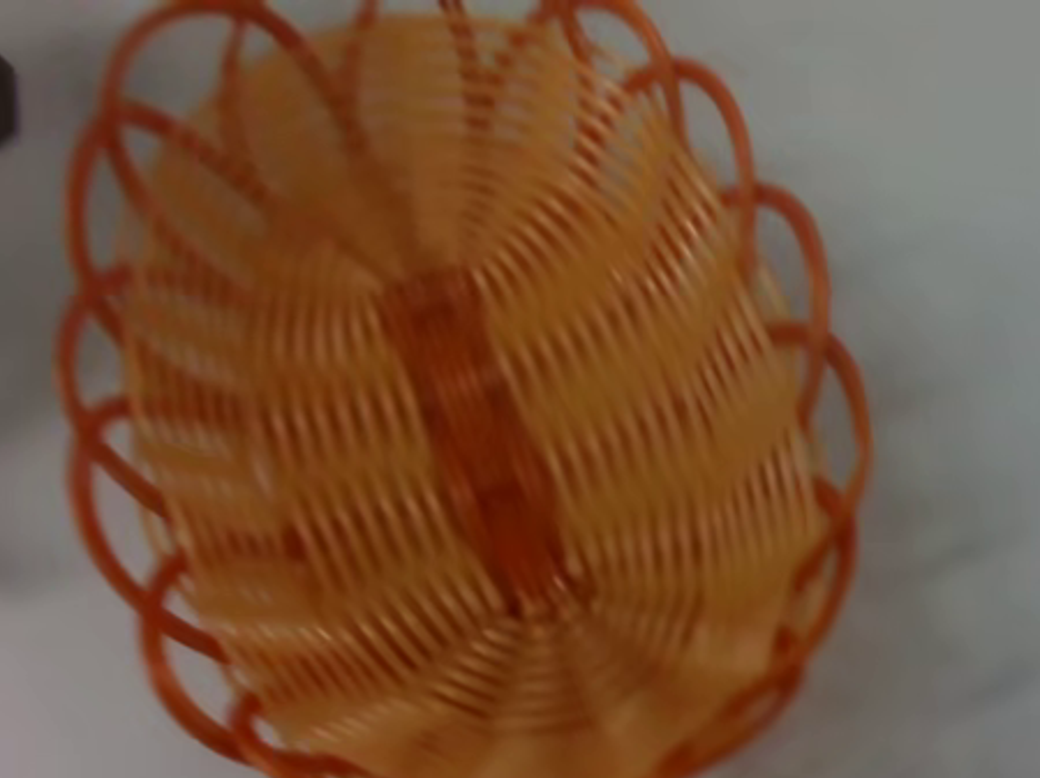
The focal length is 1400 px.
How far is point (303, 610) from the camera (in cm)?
23.6
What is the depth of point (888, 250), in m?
0.282
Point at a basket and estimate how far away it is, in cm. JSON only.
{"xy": [474, 472], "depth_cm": 25.7}
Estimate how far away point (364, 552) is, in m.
0.247
